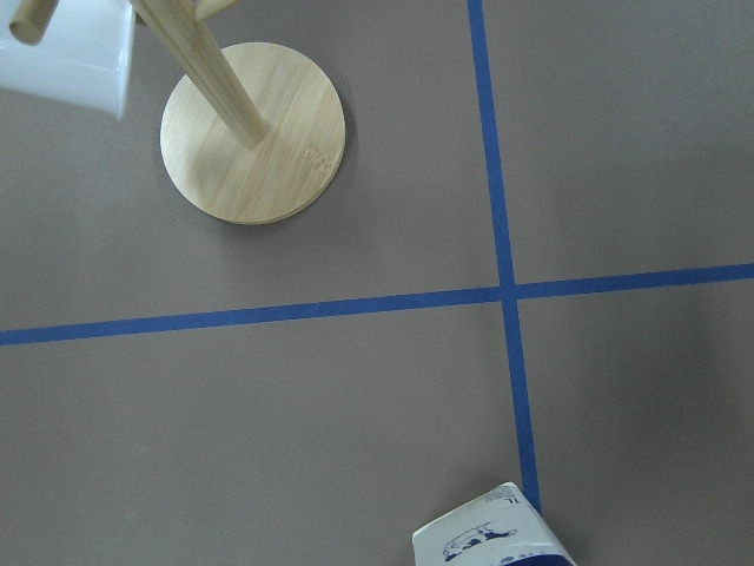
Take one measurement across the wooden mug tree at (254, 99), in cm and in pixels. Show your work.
Actual size ≈ 11.7 cm
Edges: (163, 118), (332, 84)
Apparent size = √((332 - 163)² + (118 - 84)²) = 172 px
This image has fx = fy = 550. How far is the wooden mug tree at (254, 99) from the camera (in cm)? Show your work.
Distance from the camera = focal length × actual size / apparent size = 550 × 11.7 / 172 = 37.4 cm
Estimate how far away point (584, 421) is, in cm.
35.0
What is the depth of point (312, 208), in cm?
37.3
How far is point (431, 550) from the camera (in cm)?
30.2
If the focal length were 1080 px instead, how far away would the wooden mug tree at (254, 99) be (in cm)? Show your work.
Distance from the camera = focal length × actual size / apparent size = 1080 × 11.7 / 172 = 73.5 cm
